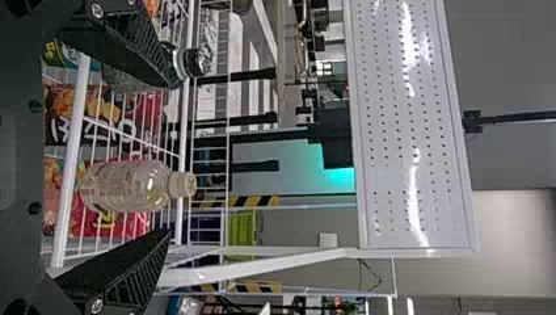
For the cream cap, the width is 34 mm.
The cream cap sits 329 mm from the camera.
